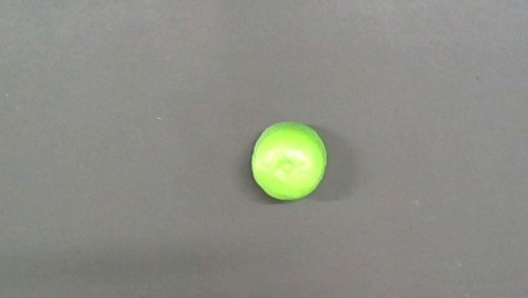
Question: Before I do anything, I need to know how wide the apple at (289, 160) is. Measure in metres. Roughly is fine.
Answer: Approx. 0.08 metres

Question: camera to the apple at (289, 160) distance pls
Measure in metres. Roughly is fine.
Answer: Approx. 0.52 metres

